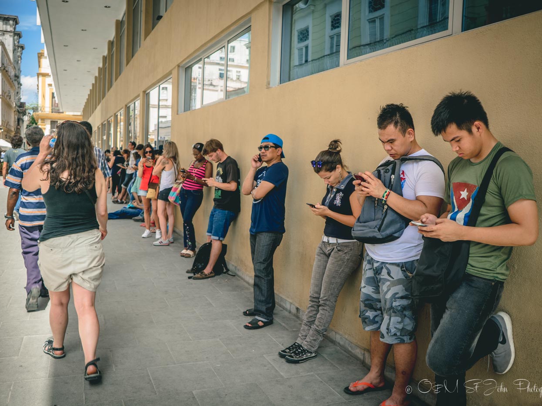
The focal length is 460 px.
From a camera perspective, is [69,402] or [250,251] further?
[250,251]

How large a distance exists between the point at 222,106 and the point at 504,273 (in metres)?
5.61

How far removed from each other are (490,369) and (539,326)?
1.39 ft

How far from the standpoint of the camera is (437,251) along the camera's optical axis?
243 cm

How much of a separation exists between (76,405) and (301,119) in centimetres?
336

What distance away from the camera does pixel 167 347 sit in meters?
3.99

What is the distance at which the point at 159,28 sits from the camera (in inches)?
446

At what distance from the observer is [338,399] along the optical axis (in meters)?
3.21

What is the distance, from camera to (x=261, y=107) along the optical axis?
5.88m

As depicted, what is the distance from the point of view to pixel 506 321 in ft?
8.19

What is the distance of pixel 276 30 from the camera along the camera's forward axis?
5717mm

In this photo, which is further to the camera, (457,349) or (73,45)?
(73,45)

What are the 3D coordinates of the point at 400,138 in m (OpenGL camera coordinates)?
(0.82, 0.41, -2.93)

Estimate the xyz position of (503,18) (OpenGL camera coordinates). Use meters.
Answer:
(1.44, 1.14, -2.87)

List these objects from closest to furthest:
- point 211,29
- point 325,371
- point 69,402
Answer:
point 69,402 < point 325,371 < point 211,29

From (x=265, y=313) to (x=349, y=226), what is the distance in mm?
1495

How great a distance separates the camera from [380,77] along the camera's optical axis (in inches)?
146

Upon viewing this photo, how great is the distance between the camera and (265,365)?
12.2ft

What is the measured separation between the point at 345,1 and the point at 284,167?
170cm

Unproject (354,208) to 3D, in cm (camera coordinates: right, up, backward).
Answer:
(62, -4, -345)

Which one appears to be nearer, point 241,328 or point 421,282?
point 421,282

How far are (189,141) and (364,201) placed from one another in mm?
6384

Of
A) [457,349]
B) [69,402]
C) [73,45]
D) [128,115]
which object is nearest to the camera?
[457,349]
